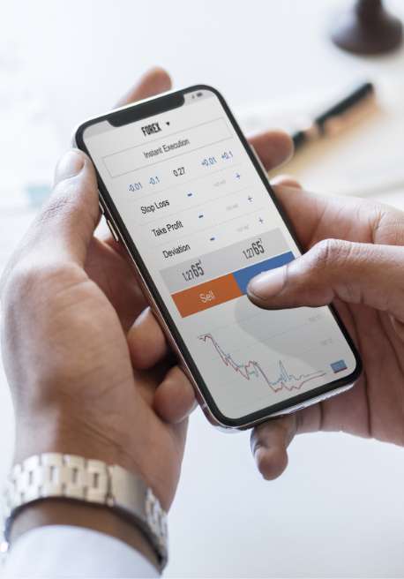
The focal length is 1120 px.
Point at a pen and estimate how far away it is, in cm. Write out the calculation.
Position in the image: (337, 116)
Opposite edges: (295, 145), (374, 90)
Size in the image = √((374 − 295)² + (145 − 90)²) = 96 px
True size ≈ 5.3 cm
Depth = focal length × true size ÷ size in the image = 1120 × 5.3 ÷ 96 = 61.8 cm
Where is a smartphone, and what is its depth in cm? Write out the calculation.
Position in the image: (213, 257)
Opposite edges: (136, 103), (292, 410)
Size in the image = √((292 − 136)² + (410 − 103)²) = 344 px
True size ≈ 14.7 cm
Depth = focal length × true size ÷ size in the image = 1120 × 14.7 ÷ 344 = 47.9 cm
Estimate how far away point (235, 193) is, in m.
0.49
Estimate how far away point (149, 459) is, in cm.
44.1
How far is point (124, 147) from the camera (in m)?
0.49
